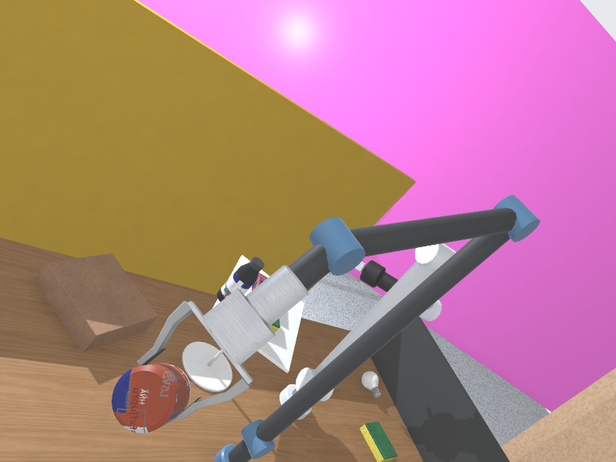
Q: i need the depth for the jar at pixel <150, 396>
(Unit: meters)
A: 0.62
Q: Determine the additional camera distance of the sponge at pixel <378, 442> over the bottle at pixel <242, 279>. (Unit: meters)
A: 0.42
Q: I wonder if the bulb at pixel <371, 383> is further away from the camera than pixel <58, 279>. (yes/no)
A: Yes
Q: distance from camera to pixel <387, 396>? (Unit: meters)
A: 1.80
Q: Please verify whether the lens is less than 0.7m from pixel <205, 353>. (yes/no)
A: No
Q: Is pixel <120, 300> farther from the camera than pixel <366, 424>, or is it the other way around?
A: pixel <366, 424>
